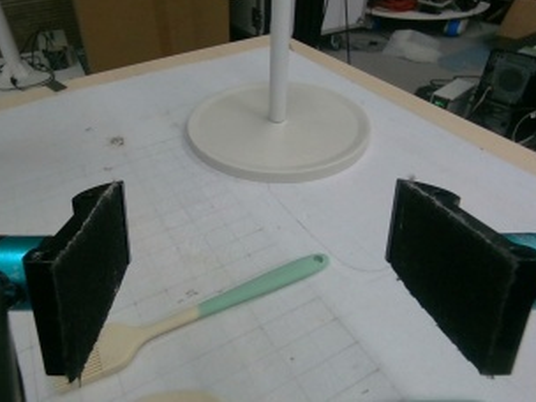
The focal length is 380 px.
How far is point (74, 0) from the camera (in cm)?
166.8
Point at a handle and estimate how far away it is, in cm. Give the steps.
Pixel: (300, 268)
Edge pixels: (200, 311), (326, 257)
Apparent span = √((326 − 200)² + (311 − 257)²) = 137 px
Actual span ≈ 10.4 cm
Distance = focal length × actual span ÷ apparent span = 380 × 10.4 ÷ 137 = 28.8 cm
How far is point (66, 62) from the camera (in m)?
2.097
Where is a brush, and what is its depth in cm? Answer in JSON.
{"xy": [124, 337], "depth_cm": 24.8}
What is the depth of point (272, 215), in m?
0.338
